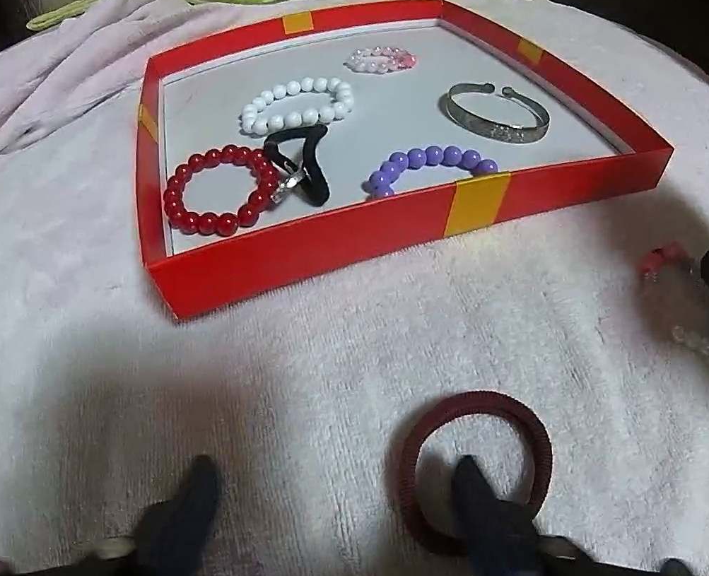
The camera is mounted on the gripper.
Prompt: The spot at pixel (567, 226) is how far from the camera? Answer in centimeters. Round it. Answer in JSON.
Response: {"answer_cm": 18}

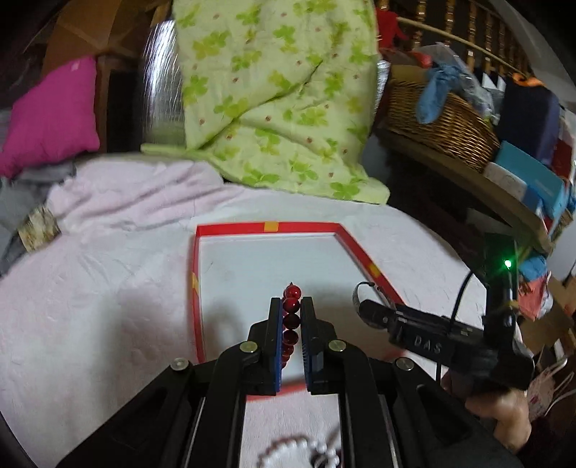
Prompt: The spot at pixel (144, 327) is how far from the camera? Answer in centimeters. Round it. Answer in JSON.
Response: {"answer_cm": 20}

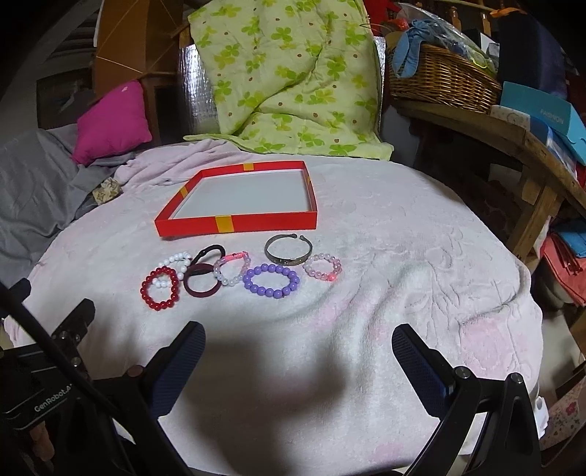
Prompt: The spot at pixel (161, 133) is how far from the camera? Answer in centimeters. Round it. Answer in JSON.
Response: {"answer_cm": 83}

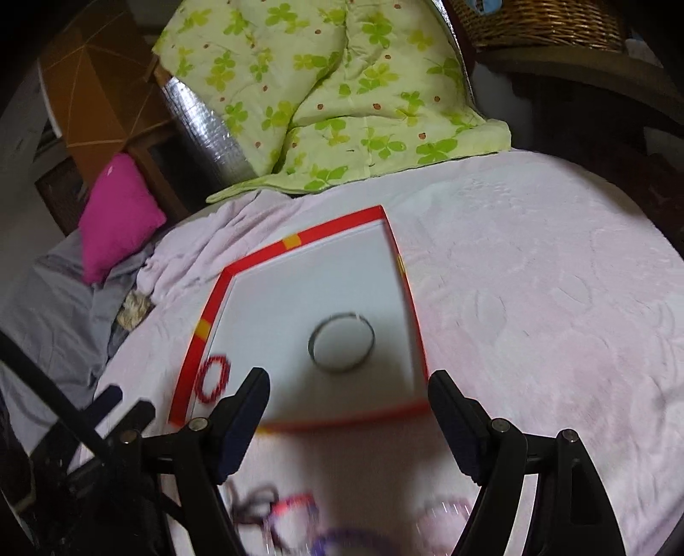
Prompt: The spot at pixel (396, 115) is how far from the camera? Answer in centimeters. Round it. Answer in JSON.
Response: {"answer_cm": 53}

